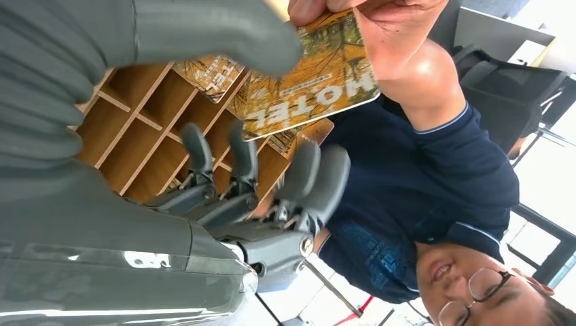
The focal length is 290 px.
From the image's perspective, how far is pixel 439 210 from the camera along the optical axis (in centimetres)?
61.8

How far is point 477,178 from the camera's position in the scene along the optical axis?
0.541 m

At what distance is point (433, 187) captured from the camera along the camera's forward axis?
62.0 centimetres

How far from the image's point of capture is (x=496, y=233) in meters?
0.582
